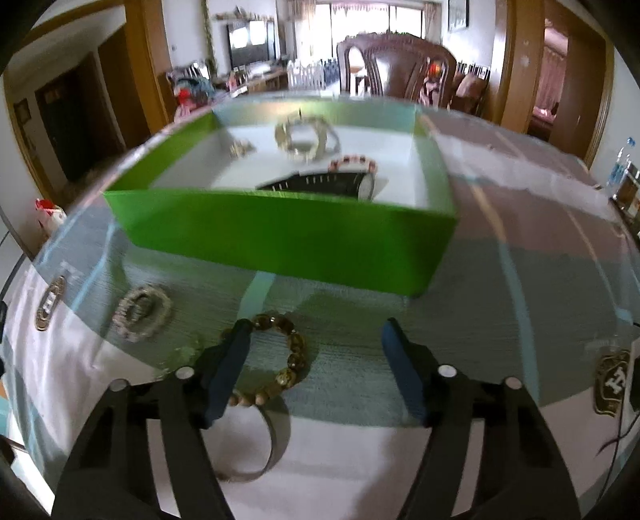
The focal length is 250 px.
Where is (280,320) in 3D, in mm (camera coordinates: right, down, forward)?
(-23, 38, 152)

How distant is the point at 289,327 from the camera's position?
0.489 ft

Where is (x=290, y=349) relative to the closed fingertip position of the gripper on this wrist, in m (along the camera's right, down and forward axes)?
(-0.017, 0.017, 0.011)

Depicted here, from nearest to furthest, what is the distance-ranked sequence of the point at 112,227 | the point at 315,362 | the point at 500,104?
the point at 315,362 < the point at 112,227 < the point at 500,104

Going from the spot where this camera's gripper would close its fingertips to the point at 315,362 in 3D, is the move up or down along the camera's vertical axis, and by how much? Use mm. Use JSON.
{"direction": "down", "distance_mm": 24}

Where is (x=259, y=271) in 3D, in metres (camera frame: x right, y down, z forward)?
(-0.042, 0.009, 0.180)

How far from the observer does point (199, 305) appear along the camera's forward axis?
16.3 centimetres

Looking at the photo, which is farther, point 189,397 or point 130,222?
point 130,222

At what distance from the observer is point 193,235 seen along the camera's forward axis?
0.163m

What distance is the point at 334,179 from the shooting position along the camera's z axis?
8.48 inches

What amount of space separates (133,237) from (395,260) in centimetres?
23.2

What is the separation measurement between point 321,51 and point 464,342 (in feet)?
20.003

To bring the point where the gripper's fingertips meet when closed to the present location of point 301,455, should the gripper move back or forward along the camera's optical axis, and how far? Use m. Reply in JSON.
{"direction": "back", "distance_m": 0.028}

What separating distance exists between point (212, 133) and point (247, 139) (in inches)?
2.15

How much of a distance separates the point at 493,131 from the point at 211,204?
2.061 ft

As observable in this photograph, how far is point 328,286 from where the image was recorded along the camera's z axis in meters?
0.170

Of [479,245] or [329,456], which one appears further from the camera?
[479,245]

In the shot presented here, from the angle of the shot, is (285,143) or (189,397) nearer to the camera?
(189,397)

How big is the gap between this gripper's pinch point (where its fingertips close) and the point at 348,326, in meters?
0.029

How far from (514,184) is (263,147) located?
36.3 cm

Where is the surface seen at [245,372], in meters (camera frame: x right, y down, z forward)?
(-0.043, 0.068, 0.133)

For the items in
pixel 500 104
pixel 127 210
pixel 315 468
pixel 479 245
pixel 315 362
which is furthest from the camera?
pixel 500 104

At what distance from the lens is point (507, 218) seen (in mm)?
213

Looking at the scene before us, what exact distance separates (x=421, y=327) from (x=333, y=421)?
8.1cm

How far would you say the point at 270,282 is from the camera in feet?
0.570

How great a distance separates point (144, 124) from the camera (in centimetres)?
247.2

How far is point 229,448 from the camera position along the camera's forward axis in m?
0.102
